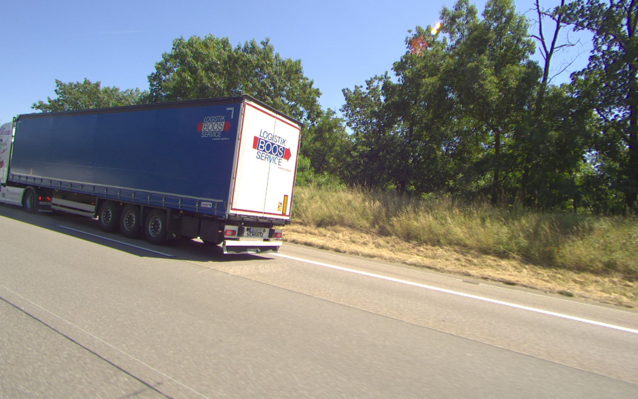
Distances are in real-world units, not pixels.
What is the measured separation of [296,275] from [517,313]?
4859 mm

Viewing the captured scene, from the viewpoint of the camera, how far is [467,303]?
786 cm

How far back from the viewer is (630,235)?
42.3 feet

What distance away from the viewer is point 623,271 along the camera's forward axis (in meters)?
11.8

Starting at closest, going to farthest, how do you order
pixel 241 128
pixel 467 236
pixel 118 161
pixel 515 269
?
pixel 241 128, pixel 118 161, pixel 515 269, pixel 467 236

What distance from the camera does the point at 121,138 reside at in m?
11.7

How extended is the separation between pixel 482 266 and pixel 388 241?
4015 mm

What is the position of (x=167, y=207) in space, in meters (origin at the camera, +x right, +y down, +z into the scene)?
(-4.25, 0.21, 10.17)

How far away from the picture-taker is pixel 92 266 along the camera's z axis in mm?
6738

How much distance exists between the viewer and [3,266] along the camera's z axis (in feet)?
19.4

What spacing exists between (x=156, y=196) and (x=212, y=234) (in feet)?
8.36

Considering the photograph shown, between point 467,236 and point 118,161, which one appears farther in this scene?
point 467,236

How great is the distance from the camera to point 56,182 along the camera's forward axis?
13.6 meters

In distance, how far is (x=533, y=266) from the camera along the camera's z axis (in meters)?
12.8

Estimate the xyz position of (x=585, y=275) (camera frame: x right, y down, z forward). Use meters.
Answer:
(8.95, 2.47, 11.98)

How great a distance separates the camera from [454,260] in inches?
544

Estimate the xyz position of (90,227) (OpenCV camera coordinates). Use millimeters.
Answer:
(-8251, 966, 13091)

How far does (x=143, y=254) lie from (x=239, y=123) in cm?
385

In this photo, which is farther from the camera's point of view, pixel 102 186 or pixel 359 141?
pixel 359 141

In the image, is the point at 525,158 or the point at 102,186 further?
the point at 525,158

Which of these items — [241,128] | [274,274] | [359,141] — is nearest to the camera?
[274,274]

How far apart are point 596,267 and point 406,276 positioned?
22.3ft

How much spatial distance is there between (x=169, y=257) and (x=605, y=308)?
462 inches
